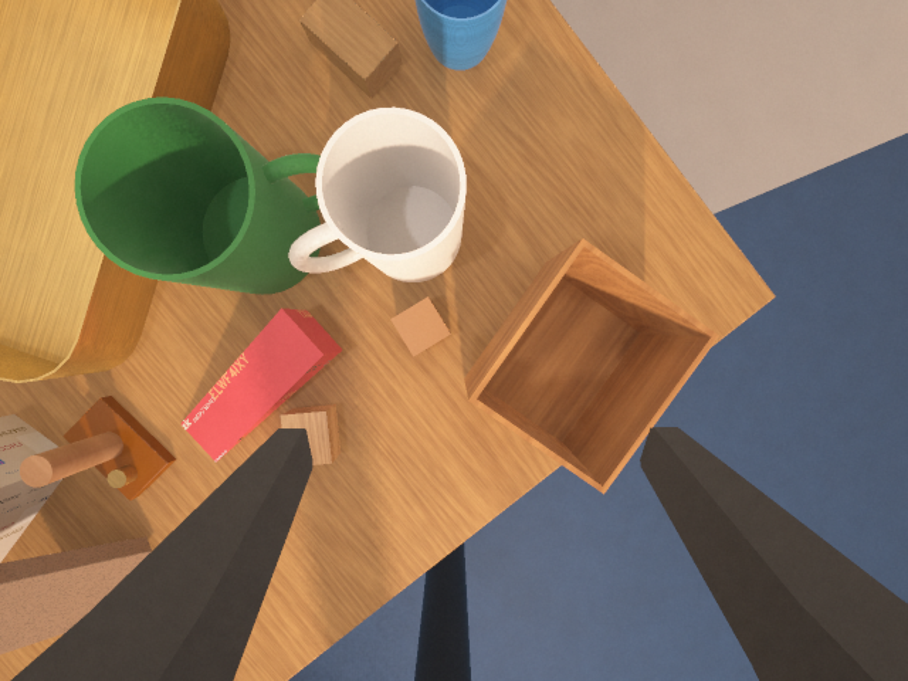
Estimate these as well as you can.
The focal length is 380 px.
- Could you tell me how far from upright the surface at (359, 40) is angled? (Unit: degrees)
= 90
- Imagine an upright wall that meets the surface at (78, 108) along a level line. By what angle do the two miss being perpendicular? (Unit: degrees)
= 0
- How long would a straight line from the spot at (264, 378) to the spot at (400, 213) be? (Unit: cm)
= 15.3
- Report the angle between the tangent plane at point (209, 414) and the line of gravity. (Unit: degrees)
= 72
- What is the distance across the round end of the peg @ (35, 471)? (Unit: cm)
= 2.0
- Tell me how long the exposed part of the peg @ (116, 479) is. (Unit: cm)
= 1.0
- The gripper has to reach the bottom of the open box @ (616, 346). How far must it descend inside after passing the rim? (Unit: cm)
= 7.8
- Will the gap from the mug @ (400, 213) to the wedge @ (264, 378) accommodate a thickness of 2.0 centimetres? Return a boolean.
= True
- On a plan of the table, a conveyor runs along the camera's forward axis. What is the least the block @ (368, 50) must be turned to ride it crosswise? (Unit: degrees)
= 42
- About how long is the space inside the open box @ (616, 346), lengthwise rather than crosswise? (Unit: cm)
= 10.2
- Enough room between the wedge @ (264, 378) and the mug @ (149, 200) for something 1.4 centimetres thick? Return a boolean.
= True
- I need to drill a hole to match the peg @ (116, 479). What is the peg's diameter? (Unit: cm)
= 1.4
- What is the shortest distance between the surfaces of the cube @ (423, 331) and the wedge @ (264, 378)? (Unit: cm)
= 4.8
